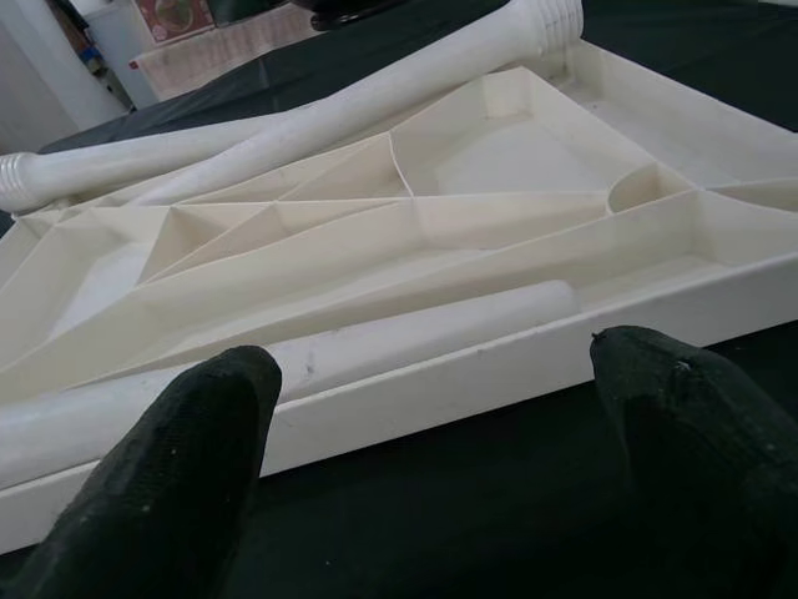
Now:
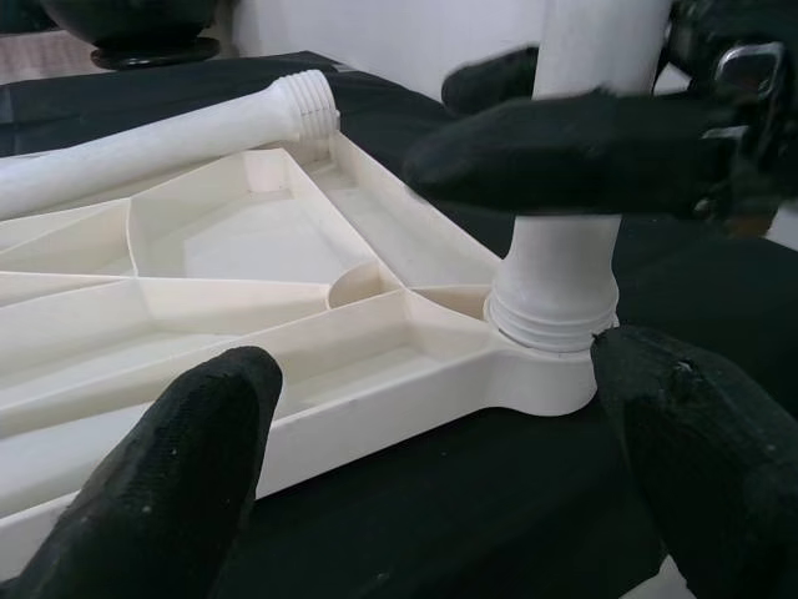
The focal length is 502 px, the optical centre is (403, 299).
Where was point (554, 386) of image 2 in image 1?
out of view
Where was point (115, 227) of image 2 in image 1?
[381, 157]
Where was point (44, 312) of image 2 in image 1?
[343, 232]
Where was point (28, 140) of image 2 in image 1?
[288, 98]
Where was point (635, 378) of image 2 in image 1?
on the gripper
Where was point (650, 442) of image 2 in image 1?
on the gripper
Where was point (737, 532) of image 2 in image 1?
on the gripper
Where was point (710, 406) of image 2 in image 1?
on the gripper
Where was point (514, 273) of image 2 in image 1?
out of view
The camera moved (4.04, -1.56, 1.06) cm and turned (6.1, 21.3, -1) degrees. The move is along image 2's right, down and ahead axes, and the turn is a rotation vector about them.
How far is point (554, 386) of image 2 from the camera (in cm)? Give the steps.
Same point in image 1: out of view, so can't triangulate
Depth ≈ 20.1 cm
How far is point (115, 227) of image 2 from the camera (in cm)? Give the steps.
Same point in image 1: (381, 157)
Lens distortion: small
Without the rotation = (381, 157) rotated by (-6.1, -21.3, 1) degrees = (187, 202)
Parallax in x = 187 − 115 = 72 px
Pixels from centre = 187 − 403 = -216 px
Depth = (focal length × move right − pixels from centre × move ahead) / parallax = (502 × 4.04 − (-216) × 1.06) / 72 = (2028.08 − (-228.96)) / 72 = 2257.04 / 72 = 31.3 cm
